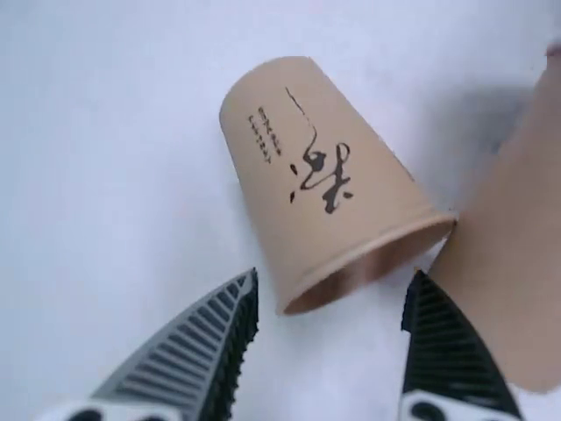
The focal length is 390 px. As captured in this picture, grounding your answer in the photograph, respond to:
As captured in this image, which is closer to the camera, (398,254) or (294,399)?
(398,254)

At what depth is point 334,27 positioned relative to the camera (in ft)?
0.68

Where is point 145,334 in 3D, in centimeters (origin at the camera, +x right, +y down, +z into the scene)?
(-9.4, 8.5, 28.0)

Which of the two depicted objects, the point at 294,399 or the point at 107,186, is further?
the point at 107,186

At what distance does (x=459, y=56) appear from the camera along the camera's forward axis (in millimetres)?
179

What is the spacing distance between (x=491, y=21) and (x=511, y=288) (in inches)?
4.96

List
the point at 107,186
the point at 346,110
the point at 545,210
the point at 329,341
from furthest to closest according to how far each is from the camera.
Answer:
1. the point at 107,186
2. the point at 329,341
3. the point at 346,110
4. the point at 545,210

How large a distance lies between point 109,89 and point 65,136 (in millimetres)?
63

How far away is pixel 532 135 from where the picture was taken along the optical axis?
4.13 inches

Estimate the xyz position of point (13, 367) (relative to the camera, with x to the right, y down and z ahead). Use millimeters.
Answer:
(-252, 145, 374)

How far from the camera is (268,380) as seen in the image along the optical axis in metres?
0.23

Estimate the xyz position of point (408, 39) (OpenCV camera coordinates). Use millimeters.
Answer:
(61, -84, 190)

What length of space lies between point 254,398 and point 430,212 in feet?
0.57

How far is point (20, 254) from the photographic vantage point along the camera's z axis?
36.0cm

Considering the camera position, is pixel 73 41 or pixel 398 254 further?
pixel 73 41

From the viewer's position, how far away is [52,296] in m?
0.34

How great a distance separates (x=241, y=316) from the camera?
11.1 cm

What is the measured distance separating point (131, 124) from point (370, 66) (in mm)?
174

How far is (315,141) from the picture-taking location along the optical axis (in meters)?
0.13

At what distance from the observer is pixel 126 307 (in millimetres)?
291

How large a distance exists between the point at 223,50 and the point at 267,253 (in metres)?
0.16

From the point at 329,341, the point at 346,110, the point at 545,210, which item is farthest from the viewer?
the point at 329,341

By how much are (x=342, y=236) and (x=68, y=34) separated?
31.2 centimetres
